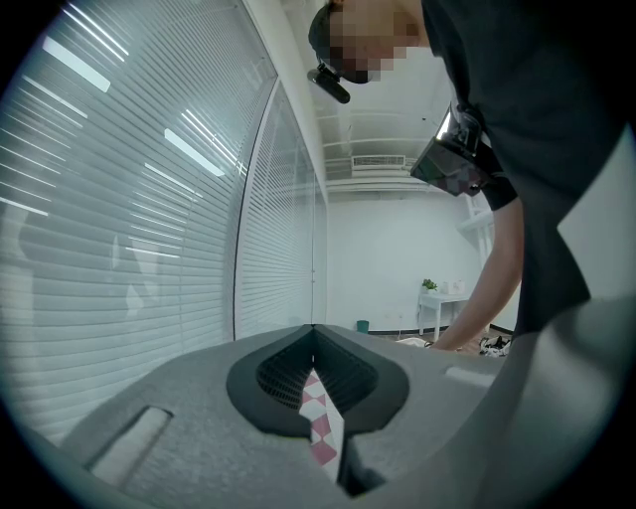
Estimate how far from the lens the spot at (387, 268) is. Answer in feet. Format: JSON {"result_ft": 8.5}
What's the distance between the spot at (387, 268) and the spot at (353, 324)? Answer in feet. Format: JSON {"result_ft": 4.0}
Estimate, in the real 3D scene, the distance from the spot at (392, 227) to the spot at (297, 306). Answer in feet. Format: JSON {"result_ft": 7.8}
How far is the spot at (447, 308) to the spot at (359, 291)? Answer in feet. Format: JSON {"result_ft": 6.0}
What depth does the camera see the spot at (353, 324) at? Answer in feet. Format: JSON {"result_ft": 8.5}
Which is closer: the spot at (447, 308), the spot at (280, 254)? Format: JSON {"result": "spot at (280, 254)"}
Quick one: the spot at (392, 227) nearer the lens than the spot at (297, 306)? Format: JSON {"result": false}
Where along the depth axis is the spot at (359, 291), counting from the camera? Answer in feet. Format: JSON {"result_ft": 8.7}
